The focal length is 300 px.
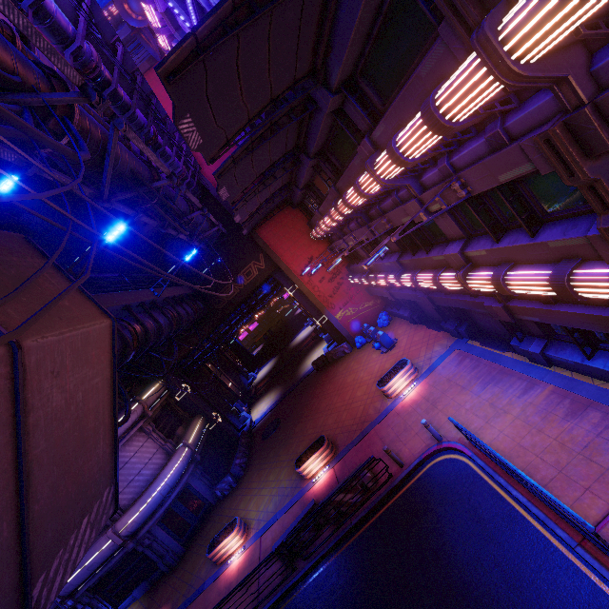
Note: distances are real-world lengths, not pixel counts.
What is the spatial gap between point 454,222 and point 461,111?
478 cm

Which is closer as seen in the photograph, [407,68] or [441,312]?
[407,68]

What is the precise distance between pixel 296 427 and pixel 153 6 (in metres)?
25.3

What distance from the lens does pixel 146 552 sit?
61.8 ft

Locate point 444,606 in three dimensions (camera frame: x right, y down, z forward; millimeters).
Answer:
(3633, 7821, 7883)

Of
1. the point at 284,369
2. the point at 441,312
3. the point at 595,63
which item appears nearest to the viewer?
the point at 595,63

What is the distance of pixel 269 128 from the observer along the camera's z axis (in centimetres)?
1010

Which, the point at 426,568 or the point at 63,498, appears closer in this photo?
the point at 63,498

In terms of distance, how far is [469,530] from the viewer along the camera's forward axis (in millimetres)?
8828

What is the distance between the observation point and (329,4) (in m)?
6.46

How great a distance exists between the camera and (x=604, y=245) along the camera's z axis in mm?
5750

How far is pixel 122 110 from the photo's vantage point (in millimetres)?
11836

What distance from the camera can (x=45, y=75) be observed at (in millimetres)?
5836

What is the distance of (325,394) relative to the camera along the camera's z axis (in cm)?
2250

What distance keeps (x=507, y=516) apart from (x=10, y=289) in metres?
12.8

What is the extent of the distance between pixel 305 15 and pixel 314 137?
5705 mm

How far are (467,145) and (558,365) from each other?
8362 millimetres

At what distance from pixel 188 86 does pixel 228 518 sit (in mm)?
21843

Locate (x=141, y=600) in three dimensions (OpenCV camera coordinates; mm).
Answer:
(-10040, 18237, 18734)

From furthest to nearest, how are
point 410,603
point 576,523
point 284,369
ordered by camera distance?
point 284,369 > point 410,603 > point 576,523

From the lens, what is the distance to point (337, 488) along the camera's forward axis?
11.9 metres

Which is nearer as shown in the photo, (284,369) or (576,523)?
(576,523)

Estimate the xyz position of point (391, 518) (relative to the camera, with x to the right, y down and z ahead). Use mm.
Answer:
(3134, 7690, 10961)
